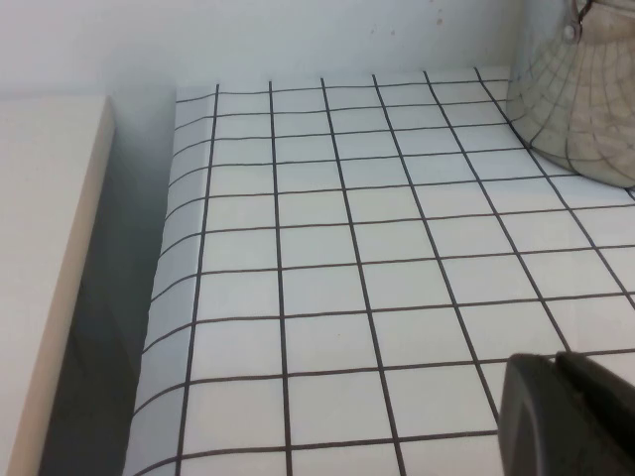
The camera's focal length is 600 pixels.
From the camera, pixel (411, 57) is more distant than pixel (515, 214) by seventeen centimetres.
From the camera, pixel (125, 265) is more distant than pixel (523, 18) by twenty-five centimetres.
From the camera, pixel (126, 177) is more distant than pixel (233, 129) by thirteen centimetres.
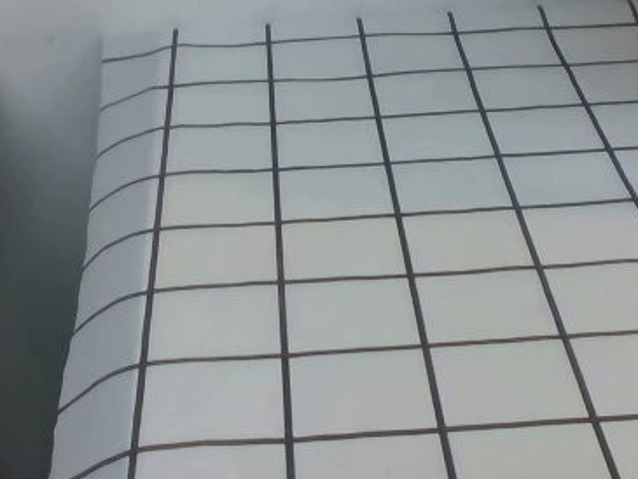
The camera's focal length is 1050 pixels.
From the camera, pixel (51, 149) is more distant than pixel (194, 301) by twenty-four centimetres.
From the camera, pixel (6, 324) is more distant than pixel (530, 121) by twenty-one centimetres.
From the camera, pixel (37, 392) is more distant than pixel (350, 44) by eighteen centimetres.
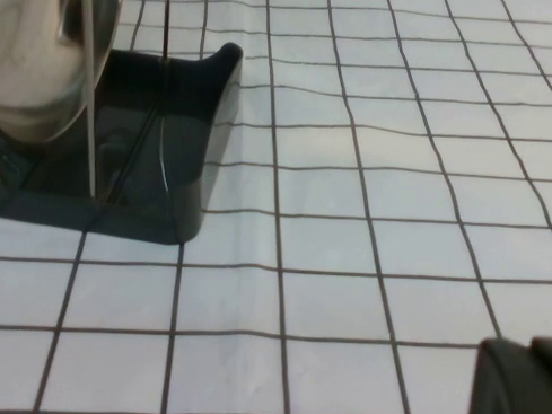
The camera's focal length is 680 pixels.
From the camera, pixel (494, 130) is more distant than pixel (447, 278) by ten centimetres.
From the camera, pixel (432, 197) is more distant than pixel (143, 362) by ten centimetres.
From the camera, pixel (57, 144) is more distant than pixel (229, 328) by nine centimetres.
